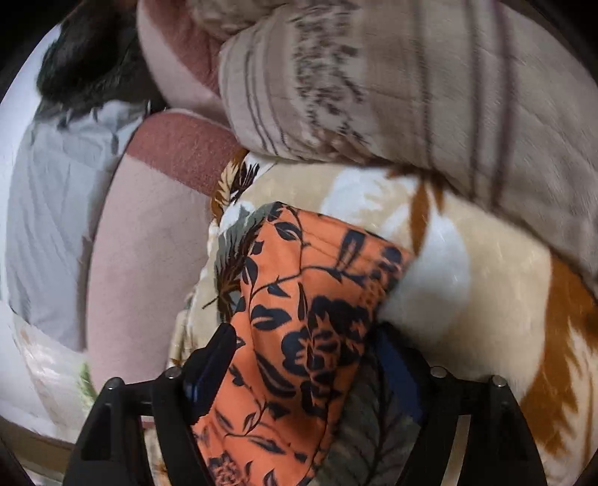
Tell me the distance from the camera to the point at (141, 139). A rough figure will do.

Around 310 millimeters.

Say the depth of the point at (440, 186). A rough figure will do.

Around 104 millimeters.

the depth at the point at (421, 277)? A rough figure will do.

Around 101 millimeters.

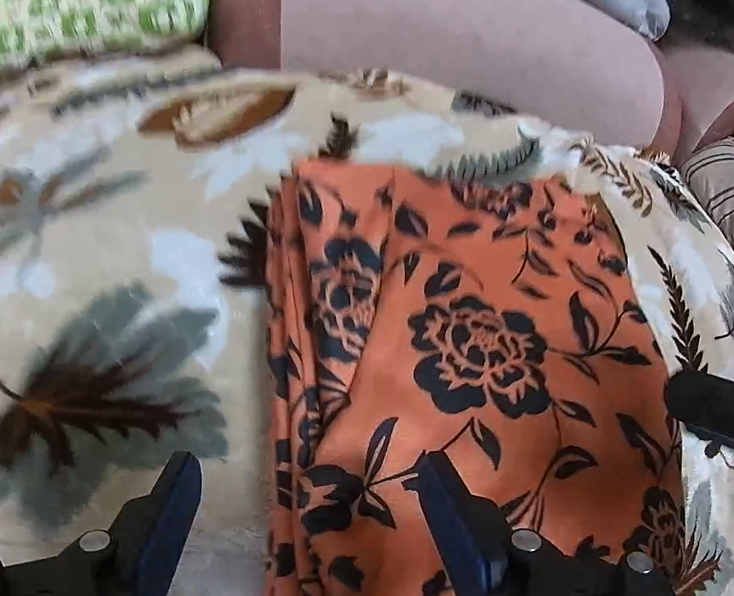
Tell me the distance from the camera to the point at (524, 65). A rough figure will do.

Around 502 millimeters.

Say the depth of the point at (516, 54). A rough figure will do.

Around 494 millimeters.

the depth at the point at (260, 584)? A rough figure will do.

Around 145 millimeters.

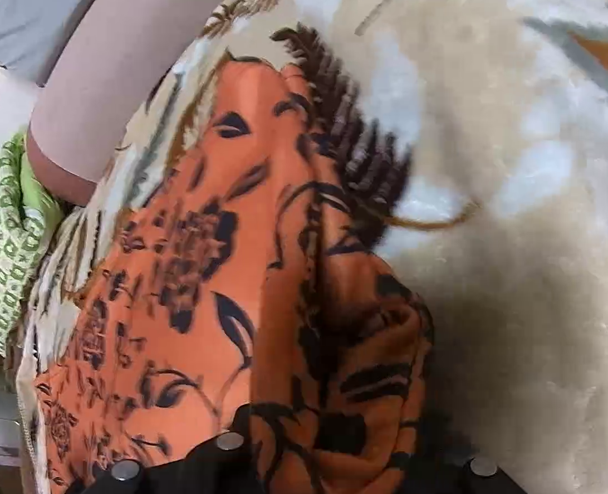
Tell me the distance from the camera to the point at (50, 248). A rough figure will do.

Around 558 millimeters.

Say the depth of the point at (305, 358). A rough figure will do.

Around 88 millimeters.

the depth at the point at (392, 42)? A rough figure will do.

Around 157 millimeters.

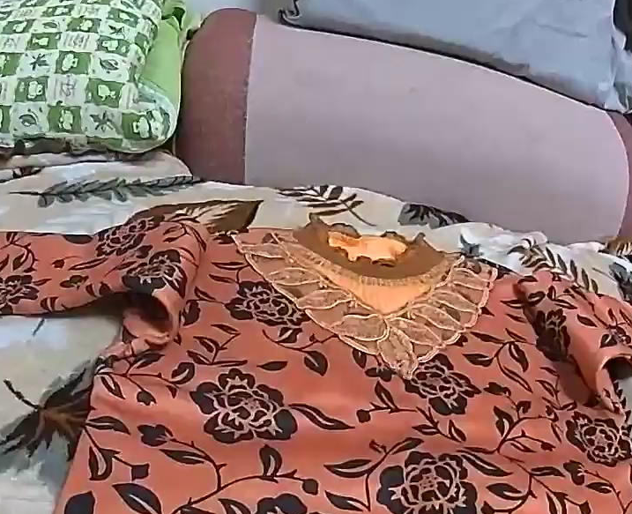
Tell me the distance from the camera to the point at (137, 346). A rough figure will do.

Around 401 millimeters.

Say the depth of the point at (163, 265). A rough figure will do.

Around 432 millimeters.

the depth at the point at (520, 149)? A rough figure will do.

Around 790 millimeters.

